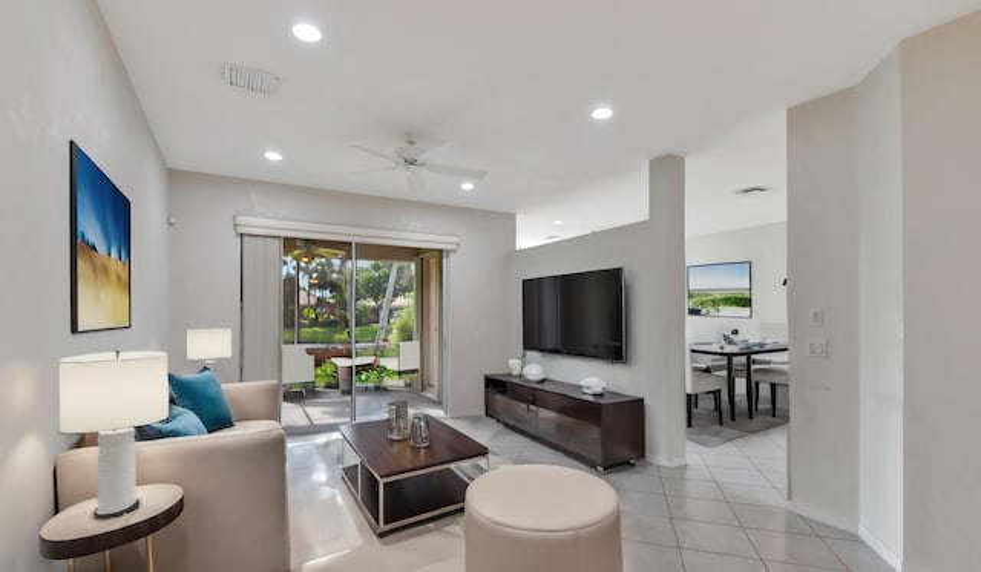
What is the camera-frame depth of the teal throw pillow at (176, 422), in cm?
215.5
